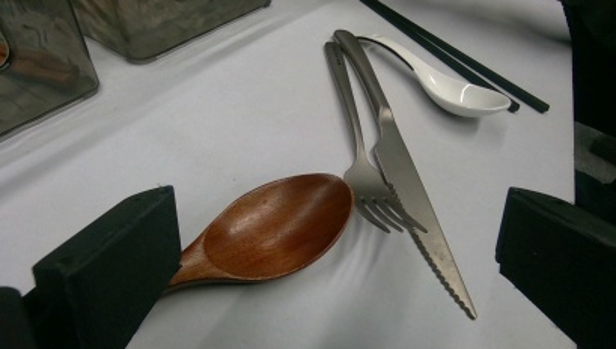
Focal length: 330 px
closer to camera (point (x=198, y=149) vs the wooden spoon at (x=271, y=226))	wooden spoon at (x=271, y=226)
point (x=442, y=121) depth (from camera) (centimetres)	22
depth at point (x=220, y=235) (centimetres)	13
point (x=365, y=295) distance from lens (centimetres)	13
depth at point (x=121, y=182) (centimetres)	15
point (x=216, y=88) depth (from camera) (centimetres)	21
